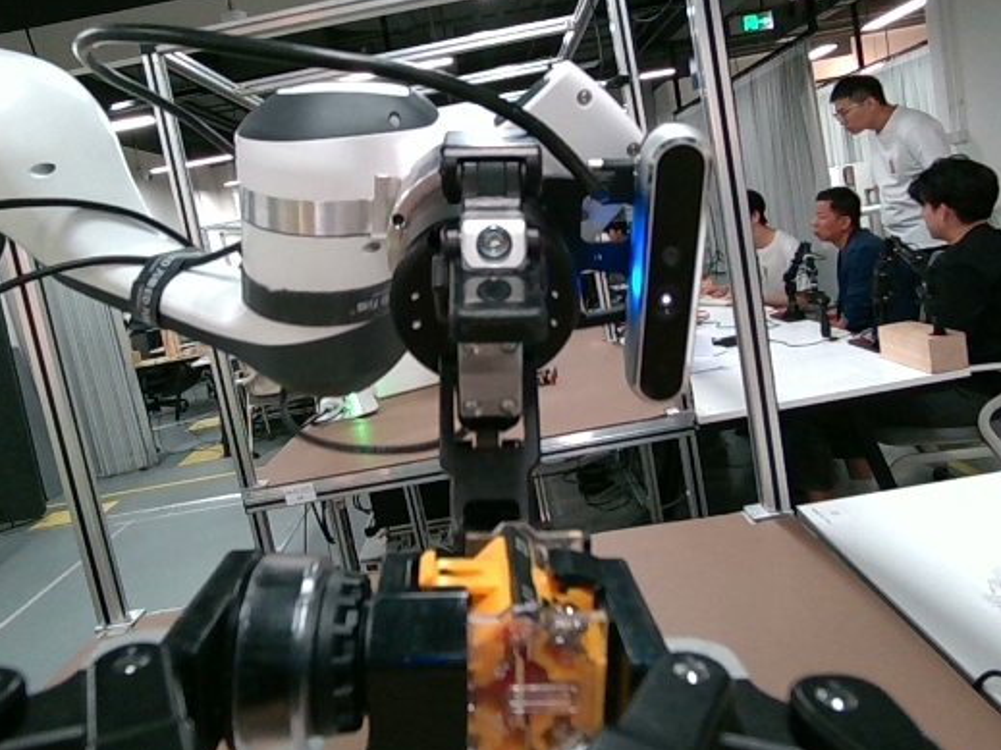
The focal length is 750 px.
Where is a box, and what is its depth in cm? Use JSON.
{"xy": [909, 342], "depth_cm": 203.6}
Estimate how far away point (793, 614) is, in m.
0.96
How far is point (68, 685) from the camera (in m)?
0.11
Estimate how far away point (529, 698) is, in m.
0.13
